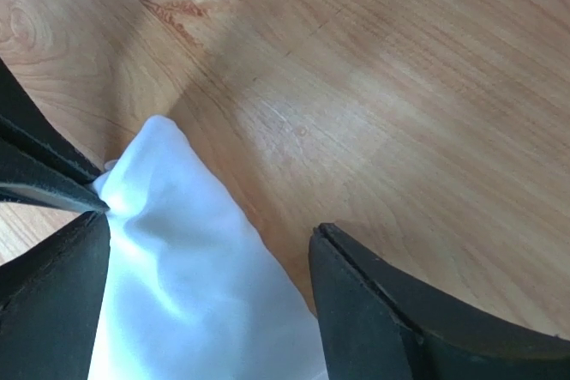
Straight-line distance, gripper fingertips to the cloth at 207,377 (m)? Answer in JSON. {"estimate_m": 0.041}
